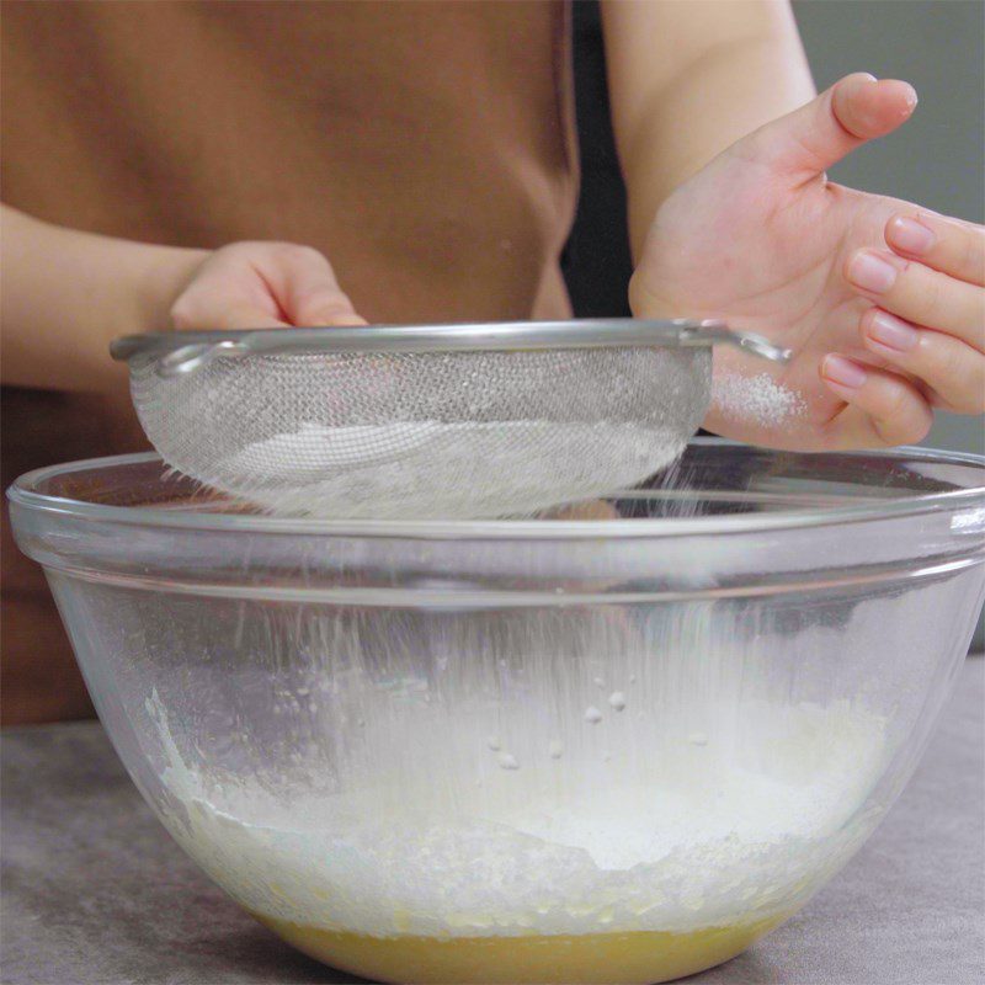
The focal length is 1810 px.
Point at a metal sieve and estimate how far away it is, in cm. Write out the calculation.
Location: (426, 413)
Endpoints: (140, 418), (786, 353)
Size in the image = √((786 - 140)² + (418 - 353)²) = 649 px
Physical size ≈ 19.0 cm
Depth = focal length × physical size / size in the image = 1810 × 19.0 / 649 = 53.0 cm
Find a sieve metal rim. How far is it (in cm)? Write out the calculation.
Location: (435, 337)
Endpoints: (110, 347), (789, 352)
Size in the image = √((789 - 110)² + (352 - 347)²) = 679 px
Physical size ≈ 18.5 cm
Depth = focal length × physical size / size in the image = 1810 × 18.5 / 679 = 49.3 cm
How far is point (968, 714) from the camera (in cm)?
76.1
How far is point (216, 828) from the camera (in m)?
0.491
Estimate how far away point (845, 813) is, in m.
0.488
